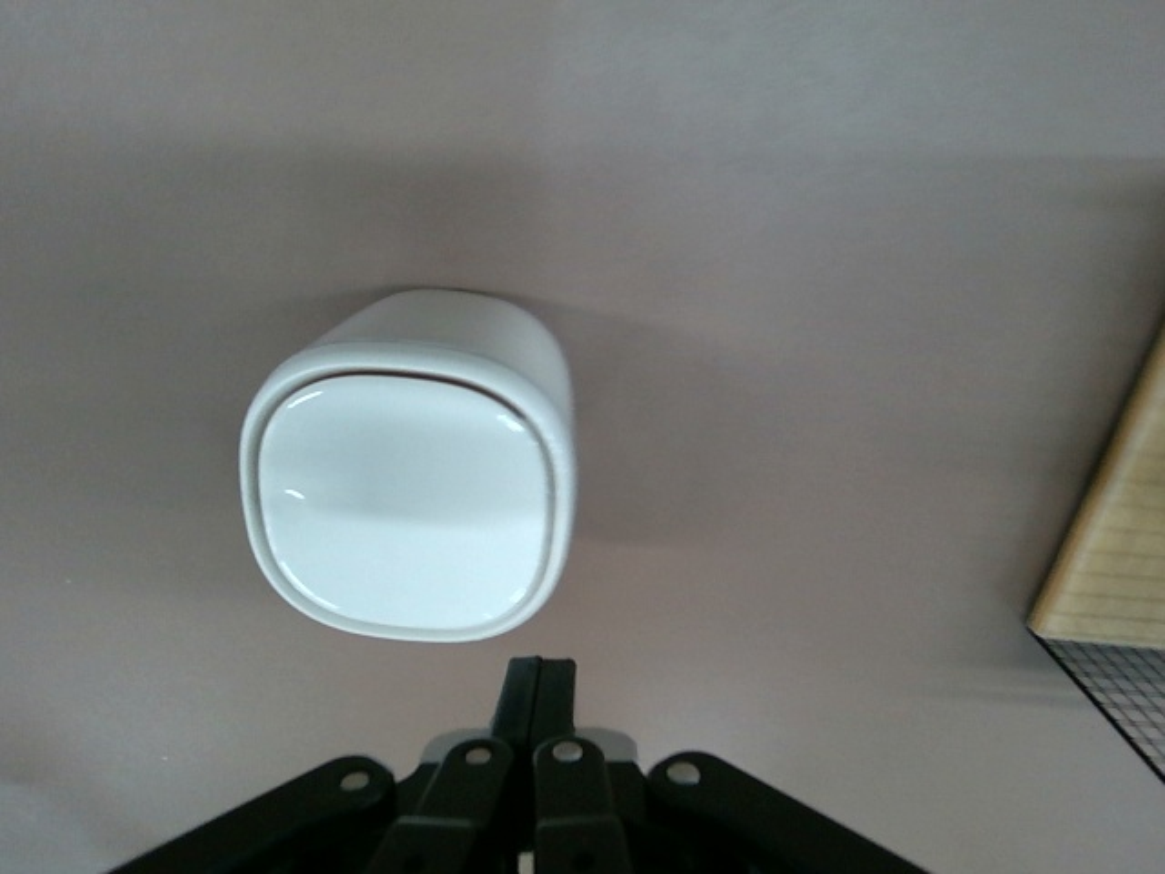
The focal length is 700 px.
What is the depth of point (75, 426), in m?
0.412
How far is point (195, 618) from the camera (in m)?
0.474
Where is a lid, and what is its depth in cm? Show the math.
Pixel: (406, 487)
Edge pixels: (257, 495), (552, 517)
Size in the image = √((552 - 257)² + (517 - 495)²) = 296 px
Actual size ≈ 11.3 cm
Depth = focal length × actual size / size in the image = 700 × 11.3 / 296 = 26.7 cm
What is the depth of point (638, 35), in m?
0.328
